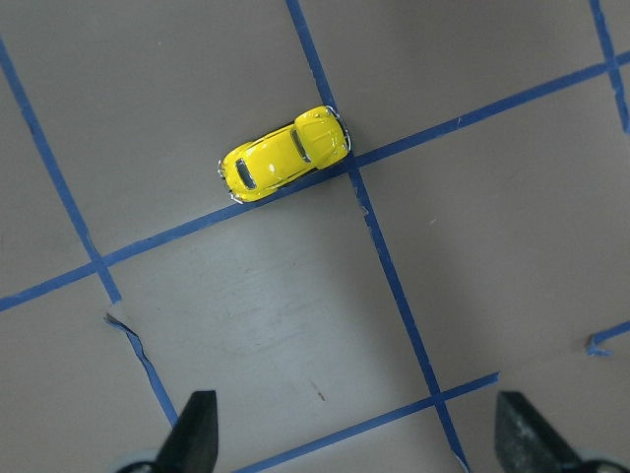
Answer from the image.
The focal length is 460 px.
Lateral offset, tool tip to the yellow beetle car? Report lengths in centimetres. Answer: left by 1.7
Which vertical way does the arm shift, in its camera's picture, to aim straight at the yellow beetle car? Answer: up
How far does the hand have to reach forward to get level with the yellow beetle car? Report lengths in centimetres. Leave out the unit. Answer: 18.8
